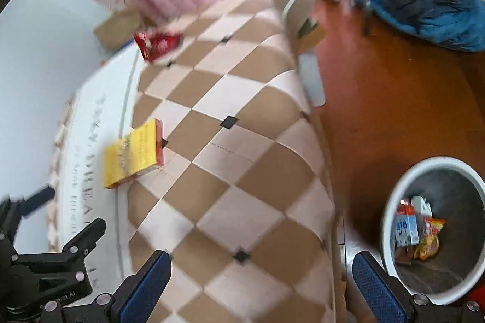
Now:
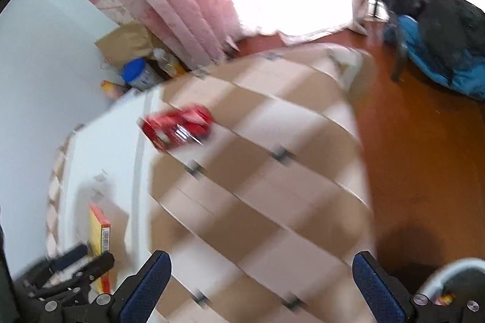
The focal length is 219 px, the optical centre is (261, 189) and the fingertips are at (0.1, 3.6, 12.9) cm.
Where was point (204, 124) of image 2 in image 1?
[178, 37]
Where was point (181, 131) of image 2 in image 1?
[162, 43]
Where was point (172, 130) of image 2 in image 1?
[156, 42]
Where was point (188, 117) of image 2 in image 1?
[167, 34]
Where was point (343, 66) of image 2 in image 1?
out of view
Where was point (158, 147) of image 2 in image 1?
[145, 56]
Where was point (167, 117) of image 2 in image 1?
[152, 34]
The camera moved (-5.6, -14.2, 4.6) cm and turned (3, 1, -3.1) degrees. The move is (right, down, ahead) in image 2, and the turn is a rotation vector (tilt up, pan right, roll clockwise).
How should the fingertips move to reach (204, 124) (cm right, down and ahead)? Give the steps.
In image 1: (178, 37)
Lens distortion: too large to triangulate
Depth ≈ 19.4 cm
Right of the camera ≈ -5.3 cm
Down from the camera ≈ -6.1 cm
Offset = (right, down, depth) - fingertips = (-5.3, -6.1, 19.4) - (0.1, 3.6, 12.9) = (-5.4, -9.7, 6.5) cm
Between the fingers? no
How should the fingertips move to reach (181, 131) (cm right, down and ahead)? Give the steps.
In image 1: (162, 43)
Lens distortion: too large to triangulate
Depth ≈ 18.6 cm
Right of the camera ≈ -7.3 cm
Down from the camera ≈ -5.3 cm
Offset = (right, down, depth) - fingertips = (-7.3, -5.3, 18.6) - (0.1, 3.6, 12.9) = (-7.4, -8.9, 5.7) cm
Between the fingers? no
